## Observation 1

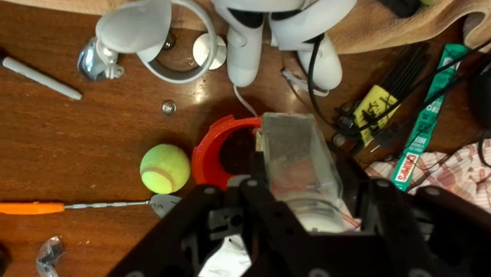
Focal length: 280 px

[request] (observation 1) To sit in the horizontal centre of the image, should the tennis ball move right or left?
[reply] Right.
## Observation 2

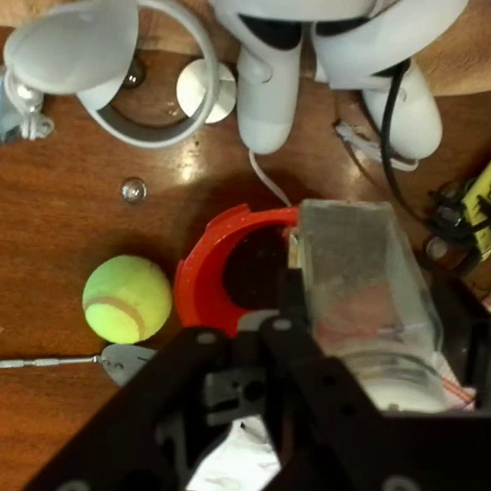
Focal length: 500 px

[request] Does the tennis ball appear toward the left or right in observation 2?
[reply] Left.
